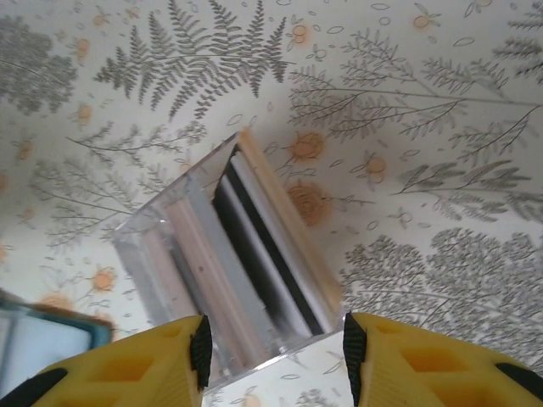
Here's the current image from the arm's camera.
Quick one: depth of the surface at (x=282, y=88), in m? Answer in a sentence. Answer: The depth of the surface at (x=282, y=88) is 0.227 m.
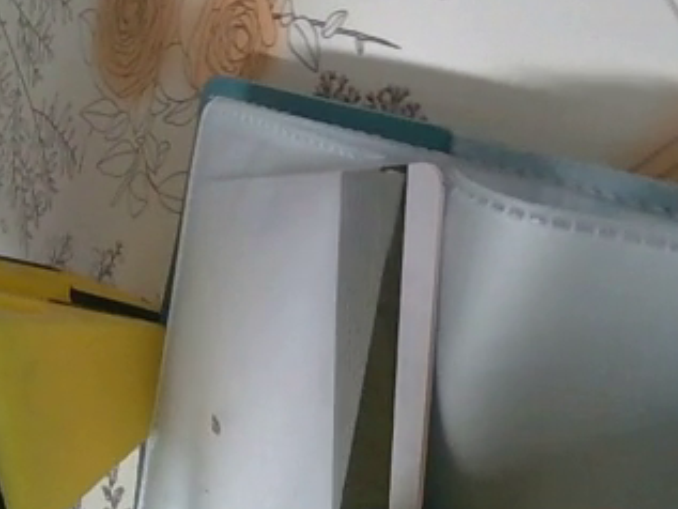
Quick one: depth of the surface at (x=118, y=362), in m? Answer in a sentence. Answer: The depth of the surface at (x=118, y=362) is 0.135 m.
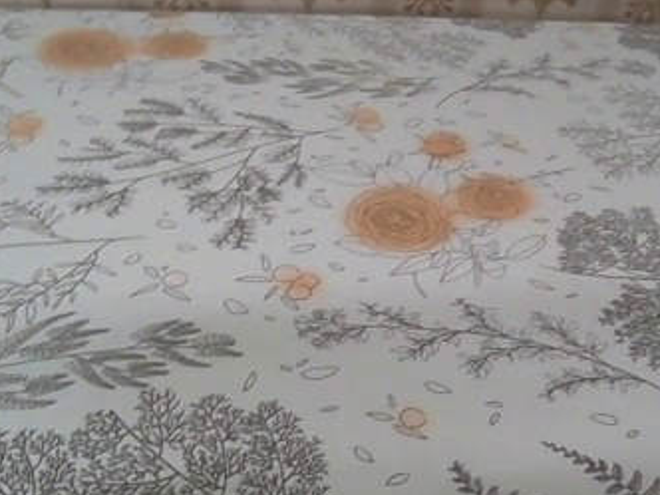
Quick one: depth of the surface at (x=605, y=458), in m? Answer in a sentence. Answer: The depth of the surface at (x=605, y=458) is 0.214 m.
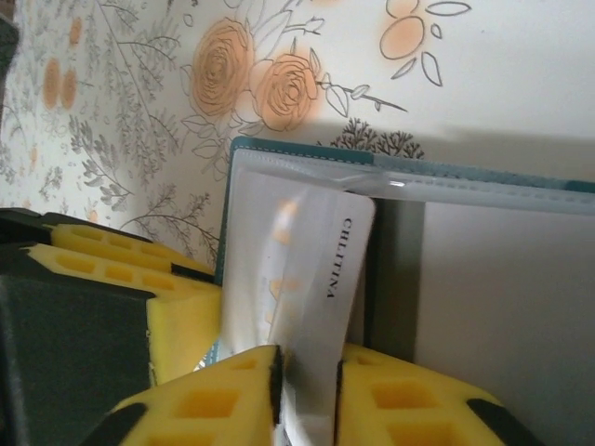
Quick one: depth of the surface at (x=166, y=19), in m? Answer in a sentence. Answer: The depth of the surface at (x=166, y=19) is 0.175 m.
